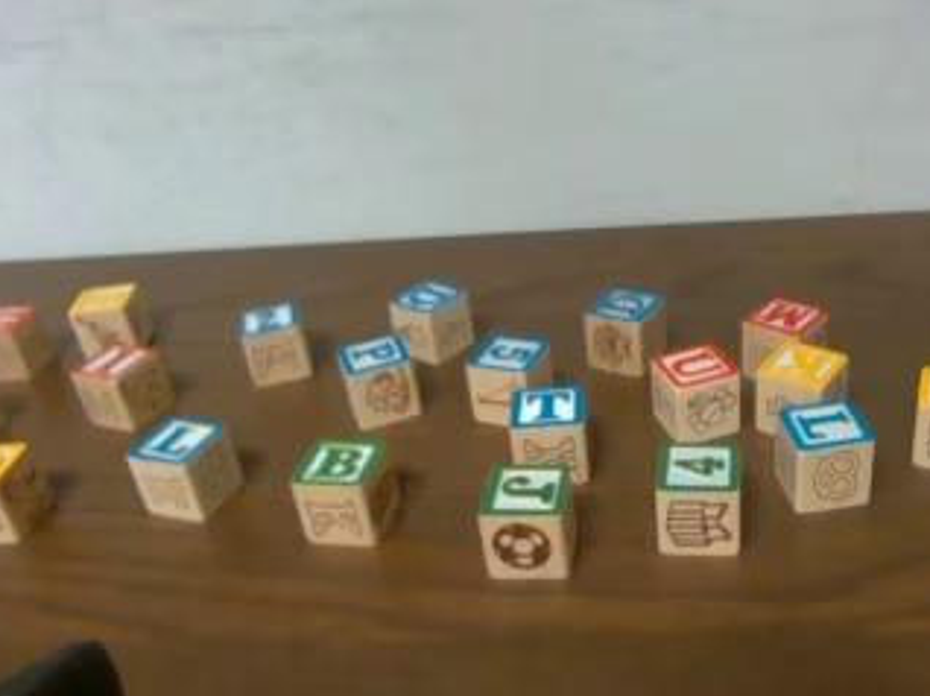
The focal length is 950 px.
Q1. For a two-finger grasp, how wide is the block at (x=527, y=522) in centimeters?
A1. 3.3 cm

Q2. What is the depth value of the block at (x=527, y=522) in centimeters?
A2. 33.5 cm

